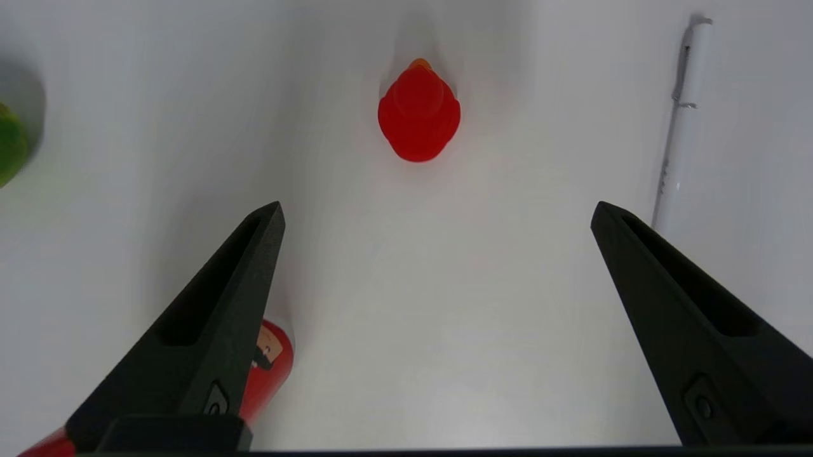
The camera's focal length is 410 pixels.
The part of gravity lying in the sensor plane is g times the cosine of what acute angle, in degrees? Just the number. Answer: 84
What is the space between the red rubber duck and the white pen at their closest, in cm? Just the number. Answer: 12
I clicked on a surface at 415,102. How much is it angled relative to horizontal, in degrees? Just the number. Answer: 20
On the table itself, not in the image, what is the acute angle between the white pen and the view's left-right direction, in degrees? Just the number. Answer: 83
